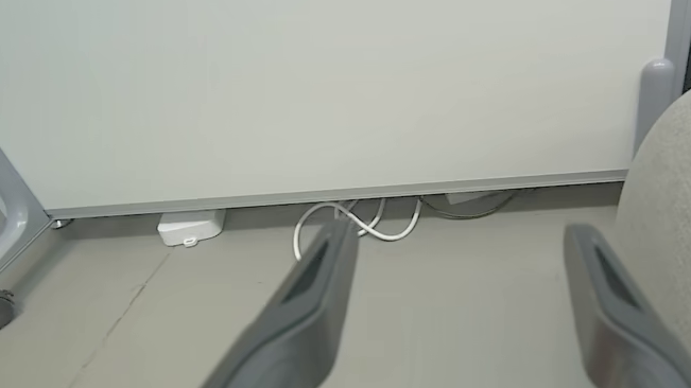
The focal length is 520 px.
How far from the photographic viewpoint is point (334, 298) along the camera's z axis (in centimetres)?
8.9

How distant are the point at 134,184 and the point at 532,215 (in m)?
0.596

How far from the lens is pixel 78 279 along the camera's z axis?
2.901 feet

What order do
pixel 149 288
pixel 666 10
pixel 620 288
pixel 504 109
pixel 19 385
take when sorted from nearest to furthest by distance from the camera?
pixel 620 288 < pixel 666 10 < pixel 504 109 < pixel 19 385 < pixel 149 288

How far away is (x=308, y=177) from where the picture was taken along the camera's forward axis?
2.551ft

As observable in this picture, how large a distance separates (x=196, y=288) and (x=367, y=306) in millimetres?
262

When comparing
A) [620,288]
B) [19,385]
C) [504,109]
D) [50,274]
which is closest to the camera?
[620,288]

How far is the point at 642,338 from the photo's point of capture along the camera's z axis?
0.066 meters

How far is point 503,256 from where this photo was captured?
69.3cm

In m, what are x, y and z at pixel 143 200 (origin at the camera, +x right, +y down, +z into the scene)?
(-0.299, 0.012, 0.870)

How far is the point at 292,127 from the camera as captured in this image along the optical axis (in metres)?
0.733

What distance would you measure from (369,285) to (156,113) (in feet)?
1.202

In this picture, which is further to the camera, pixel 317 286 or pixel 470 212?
pixel 470 212

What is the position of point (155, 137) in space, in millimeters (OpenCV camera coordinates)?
(-256, -77, 791)

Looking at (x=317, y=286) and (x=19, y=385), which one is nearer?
(x=317, y=286)

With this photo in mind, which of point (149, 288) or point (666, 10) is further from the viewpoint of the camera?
point (149, 288)

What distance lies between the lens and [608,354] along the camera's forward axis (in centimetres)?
7.1

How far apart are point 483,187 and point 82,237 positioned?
0.683m

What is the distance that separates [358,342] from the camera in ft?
2.099

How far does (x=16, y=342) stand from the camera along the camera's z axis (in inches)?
31.38

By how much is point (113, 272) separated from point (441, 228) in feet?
1.654

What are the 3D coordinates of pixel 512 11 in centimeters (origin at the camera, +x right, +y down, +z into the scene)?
(18.7, -21.0, 57.2)

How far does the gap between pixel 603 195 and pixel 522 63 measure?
277 millimetres
